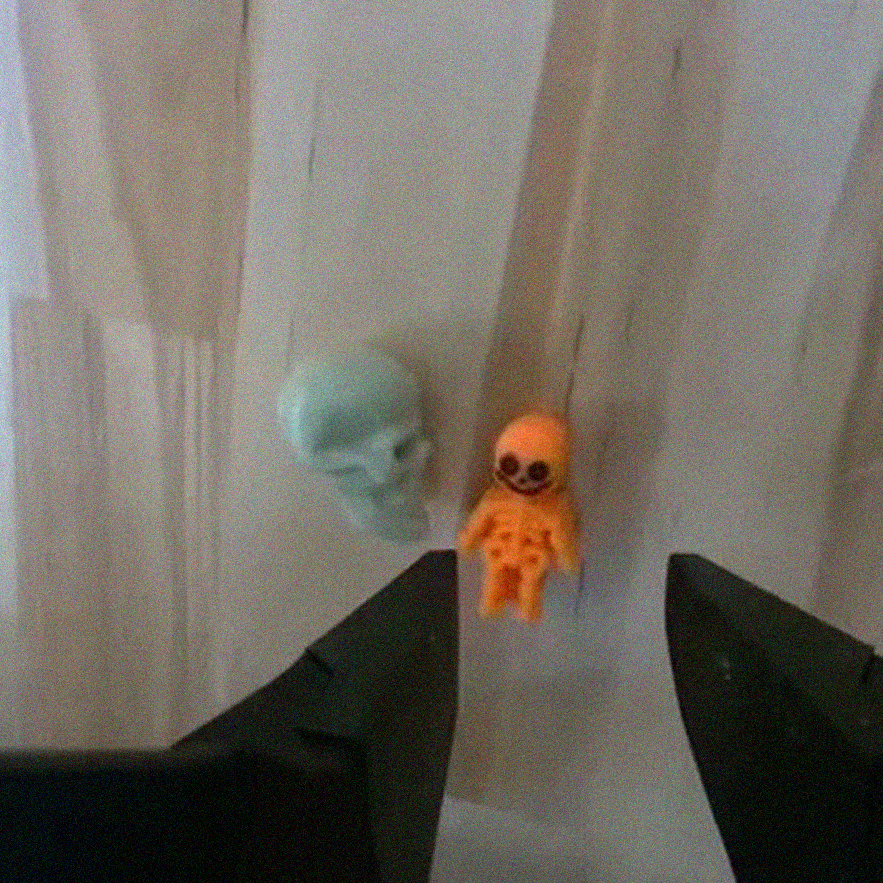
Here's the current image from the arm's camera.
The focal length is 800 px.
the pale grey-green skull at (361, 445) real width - 2.1 cm.
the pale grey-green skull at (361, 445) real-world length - 3.1 cm.
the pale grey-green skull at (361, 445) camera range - 12.7 cm.
